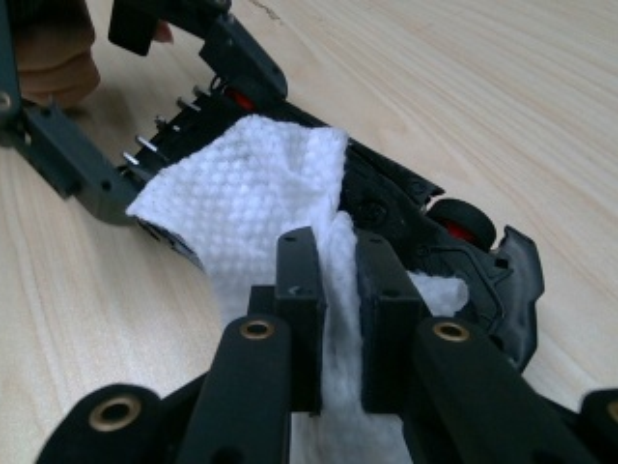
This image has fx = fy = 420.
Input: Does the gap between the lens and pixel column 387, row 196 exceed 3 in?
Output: yes
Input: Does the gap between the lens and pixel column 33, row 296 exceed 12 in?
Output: no
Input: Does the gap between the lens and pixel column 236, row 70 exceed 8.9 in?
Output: no
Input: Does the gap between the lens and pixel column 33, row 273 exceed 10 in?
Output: no
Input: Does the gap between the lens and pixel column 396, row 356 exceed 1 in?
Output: yes
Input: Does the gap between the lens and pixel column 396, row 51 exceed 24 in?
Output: no
